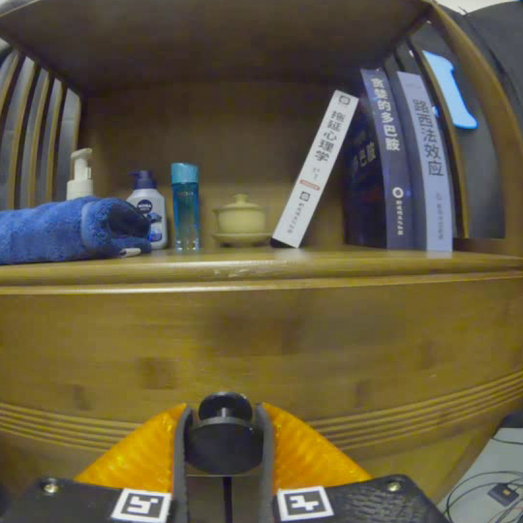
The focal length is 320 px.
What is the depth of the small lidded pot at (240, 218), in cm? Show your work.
Actual span ≈ 6.7 cm
Opposite edges: (216, 220), (265, 220)
Span in the image = 265 − 216 = 49 px
Distance from the camera = focal length × actual span / span in the image = 320 × 6.7 / 49 = 43.8 cm
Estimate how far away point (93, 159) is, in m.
0.495
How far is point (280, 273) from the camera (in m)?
0.174
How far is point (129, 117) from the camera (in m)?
0.481
